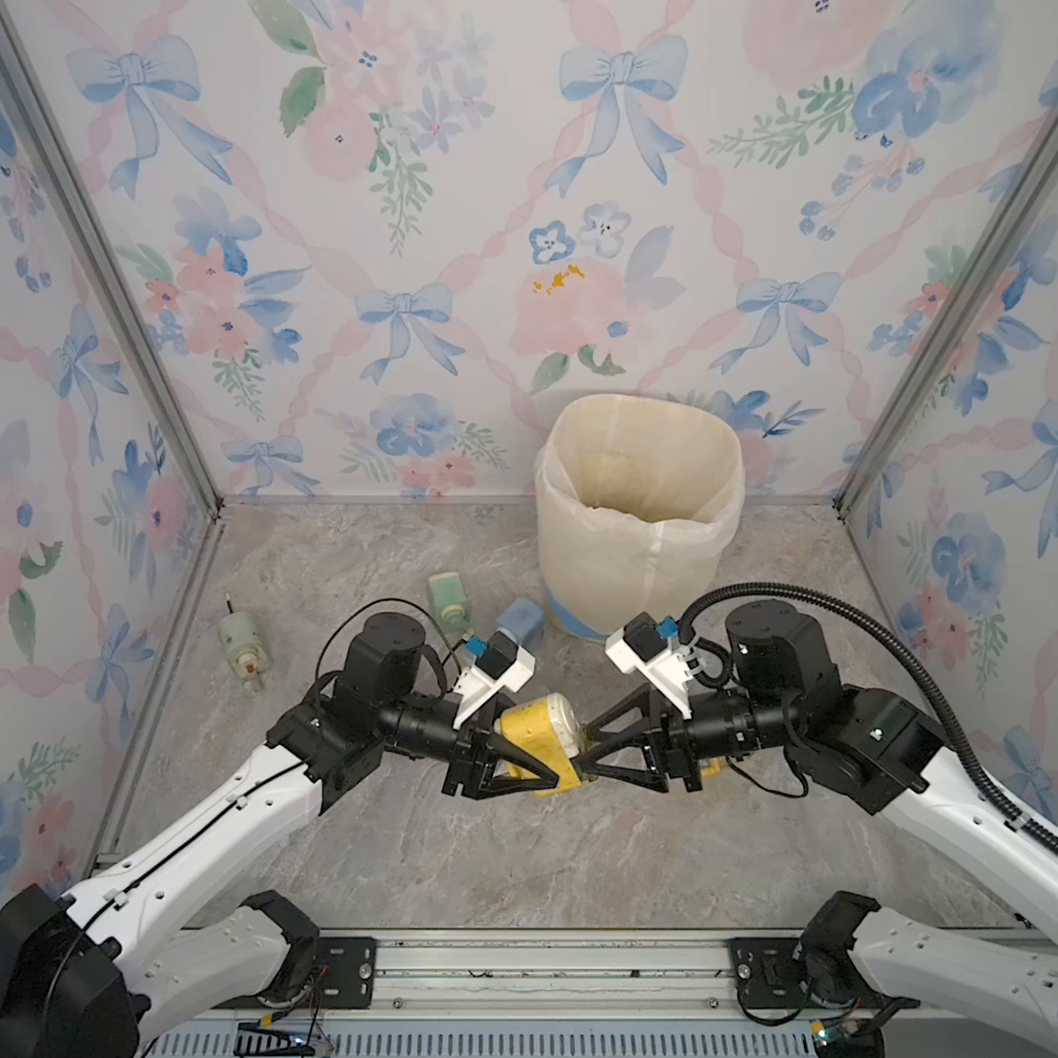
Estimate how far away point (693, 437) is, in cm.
93.7
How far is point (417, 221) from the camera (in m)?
0.89
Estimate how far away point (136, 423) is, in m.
1.06
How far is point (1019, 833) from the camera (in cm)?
44.5
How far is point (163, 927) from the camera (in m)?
0.45
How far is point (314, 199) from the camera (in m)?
0.87
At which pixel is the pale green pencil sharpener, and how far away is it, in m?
(245, 649), 0.943 m
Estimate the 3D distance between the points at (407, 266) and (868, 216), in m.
0.62
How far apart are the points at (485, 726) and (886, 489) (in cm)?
93.4
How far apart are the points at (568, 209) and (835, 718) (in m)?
0.71
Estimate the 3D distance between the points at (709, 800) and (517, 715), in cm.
41.4
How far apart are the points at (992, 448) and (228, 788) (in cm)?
103.8
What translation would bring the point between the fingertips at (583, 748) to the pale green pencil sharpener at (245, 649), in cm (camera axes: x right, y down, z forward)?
-43.5, -5.6, 31.2
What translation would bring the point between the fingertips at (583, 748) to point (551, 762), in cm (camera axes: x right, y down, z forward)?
-3.2, 0.9, -1.6
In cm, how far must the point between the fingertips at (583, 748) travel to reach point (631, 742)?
6.8
